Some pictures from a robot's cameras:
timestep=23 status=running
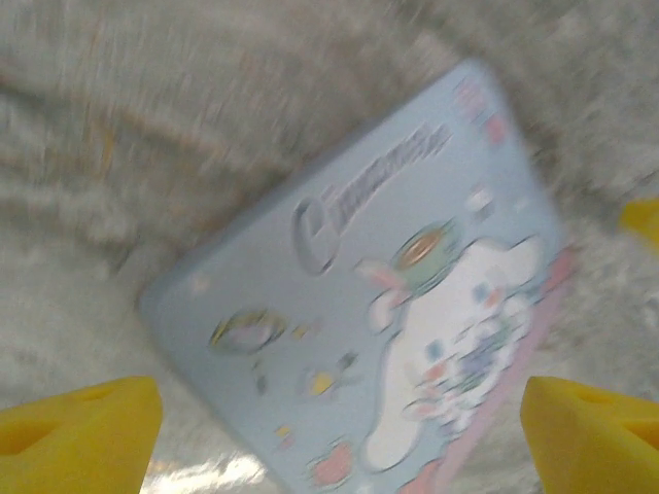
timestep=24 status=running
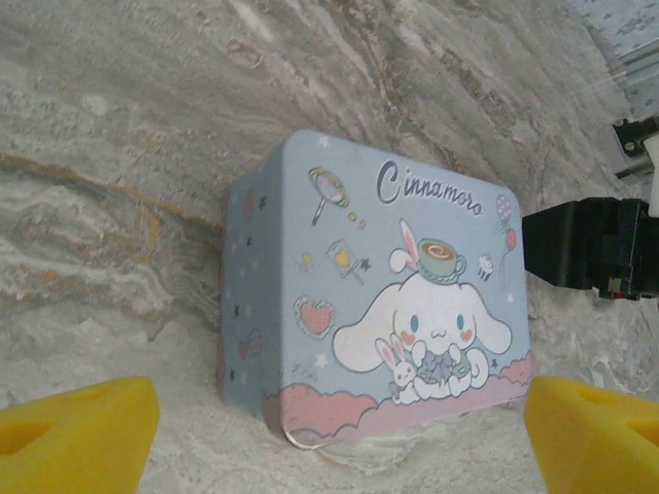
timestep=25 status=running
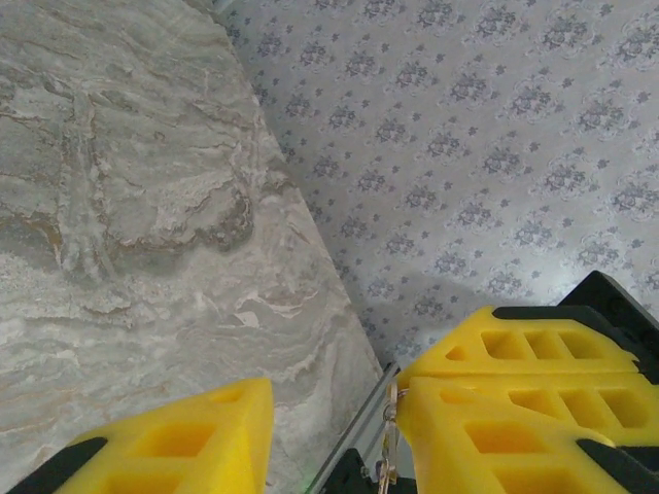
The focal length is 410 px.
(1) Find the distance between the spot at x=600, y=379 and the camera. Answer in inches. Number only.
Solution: 4.0
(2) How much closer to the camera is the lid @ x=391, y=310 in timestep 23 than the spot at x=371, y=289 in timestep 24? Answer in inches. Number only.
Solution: 1.3
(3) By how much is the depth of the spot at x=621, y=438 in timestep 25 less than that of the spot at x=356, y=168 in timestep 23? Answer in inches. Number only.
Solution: 2.1
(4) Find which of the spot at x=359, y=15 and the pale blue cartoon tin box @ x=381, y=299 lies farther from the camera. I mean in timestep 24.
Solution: spot at x=359, y=15
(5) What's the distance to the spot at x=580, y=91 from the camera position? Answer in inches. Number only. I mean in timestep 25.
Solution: 20.5
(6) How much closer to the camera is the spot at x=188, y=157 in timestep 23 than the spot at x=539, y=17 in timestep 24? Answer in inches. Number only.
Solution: 12.7
